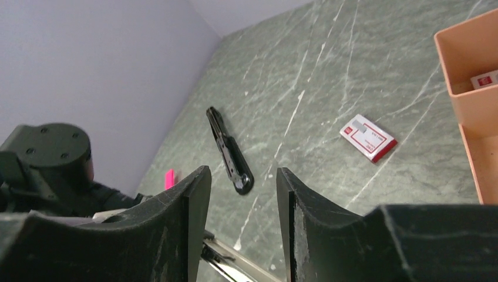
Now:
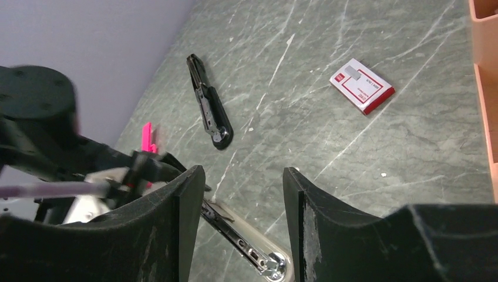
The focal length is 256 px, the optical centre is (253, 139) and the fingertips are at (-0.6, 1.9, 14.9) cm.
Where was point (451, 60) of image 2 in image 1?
[442, 117]
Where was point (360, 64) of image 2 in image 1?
[365, 119]
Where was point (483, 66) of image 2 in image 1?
[466, 125]
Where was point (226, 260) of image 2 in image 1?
out of view
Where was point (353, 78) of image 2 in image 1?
[360, 131]
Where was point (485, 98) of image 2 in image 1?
[471, 152]
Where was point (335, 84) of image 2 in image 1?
[345, 136]
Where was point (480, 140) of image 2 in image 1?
[473, 185]
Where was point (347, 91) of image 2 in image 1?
[356, 143]
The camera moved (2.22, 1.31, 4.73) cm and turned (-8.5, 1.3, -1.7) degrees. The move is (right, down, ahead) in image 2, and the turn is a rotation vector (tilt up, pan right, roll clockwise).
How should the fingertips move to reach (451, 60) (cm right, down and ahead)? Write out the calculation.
Match in image 1: (442, 117)
Lens distortion: small
With the camera's turn undone = (442, 117) rotated by (8.5, -1.3, 1.7) degrees = (438, 84)
Shift in y = 84 − 60 = 24 px
Pixels from centre = 84 − 139 = -55 px
Depth = (focal length × move down − pixels from centre × move ahead) ÷ shift = (256 × 1.31 − (-55) × 4.73) ÷ 24 = (335.36 − (-260.15)) ÷ 24 = 595.51 ÷ 24 = 24.8 cm
Right of the camera ≈ 19.5 cm
Down from the camera ≈ -7.8 cm
From the fingertips = (right, down, depth) − fingertips = (19.5, -7.8, 24.8) − (-0.6, 1.9, 14.9) = (20.1, -9.7, 9.9) cm
Between the fingers? no
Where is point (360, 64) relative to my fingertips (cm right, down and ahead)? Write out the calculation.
Match in image 1: (365, 119)
Lens distortion: small
With the camera's turn undone = (365, 119) rotated by (8.5, -1.3, 1.7) degrees = (362, 84)
Shift in y = 84 − 64 = 20 px
Pixels from centre = 84 − 139 = -55 px
Depth = (focal length × move down − pixels from centre × move ahead) ÷ shift = (256 × 1.31 − (-55) × 4.73) ÷ 20 = (335.36 − (-260.15)) ÷ 20 = 595.51 ÷ 20 = 29.8 cm
Right of the camera ≈ 12.6 cm
Down from the camera ≈ -8.9 cm
From the fingertips = (right, down, depth) − fingertips = (12.6, -8.9, 29.8) − (-0.6, 1.9, 14.9) = (13.2, -10.8, 14.9) cm
Between the fingers? no
